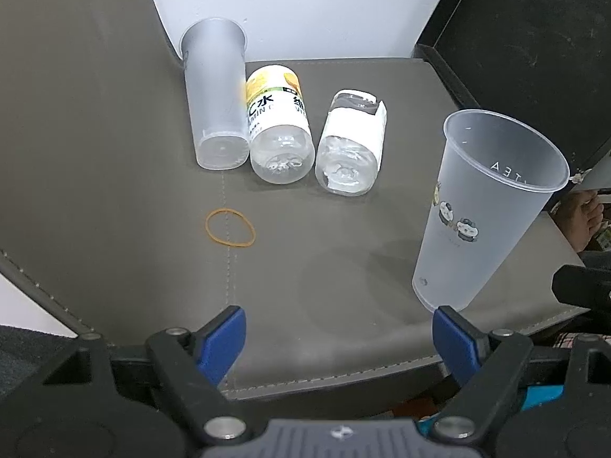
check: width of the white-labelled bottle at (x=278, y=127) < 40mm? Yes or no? no
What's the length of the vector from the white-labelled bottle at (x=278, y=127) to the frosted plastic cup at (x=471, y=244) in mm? Estimated: 189mm.
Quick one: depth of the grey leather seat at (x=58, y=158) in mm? 163mm.
